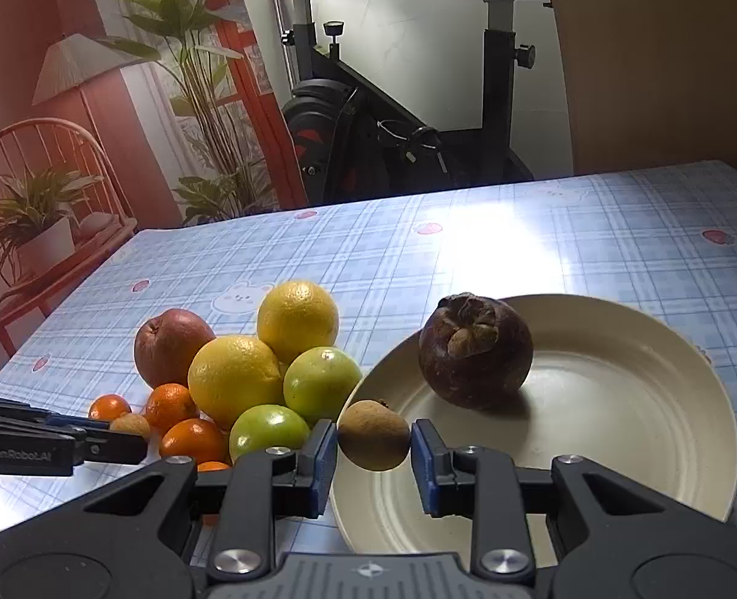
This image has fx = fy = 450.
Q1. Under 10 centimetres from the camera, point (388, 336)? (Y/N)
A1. N

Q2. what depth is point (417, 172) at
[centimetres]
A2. Maybe 116.5 centimetres.

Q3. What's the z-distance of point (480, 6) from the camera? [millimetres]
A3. I'd say 1070 millimetres.

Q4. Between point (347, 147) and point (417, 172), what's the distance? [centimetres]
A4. The distance is about 23.9 centimetres.

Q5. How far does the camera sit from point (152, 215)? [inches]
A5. Roughly 40.6 inches.

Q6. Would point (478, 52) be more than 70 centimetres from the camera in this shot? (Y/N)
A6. Y

